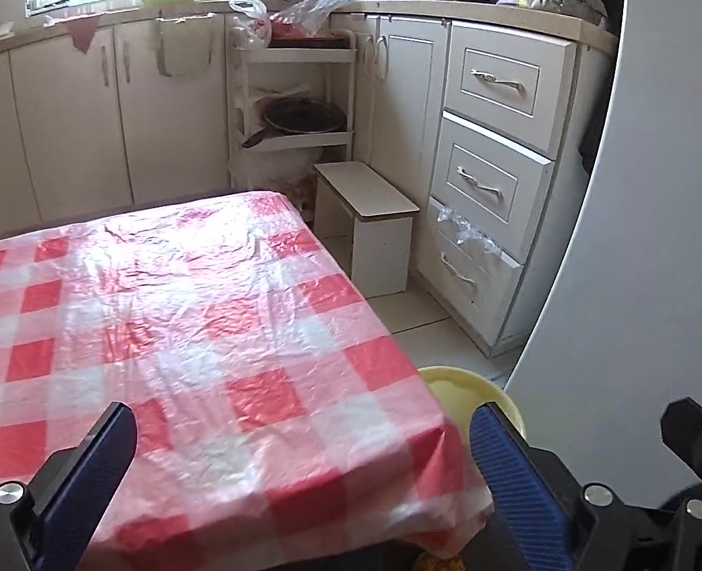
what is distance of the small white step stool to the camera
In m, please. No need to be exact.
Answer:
1.05 m from the camera.
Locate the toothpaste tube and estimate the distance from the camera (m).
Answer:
I can't spot any toothpaste tube.
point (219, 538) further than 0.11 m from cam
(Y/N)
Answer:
Y
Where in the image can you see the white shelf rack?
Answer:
(298, 141)
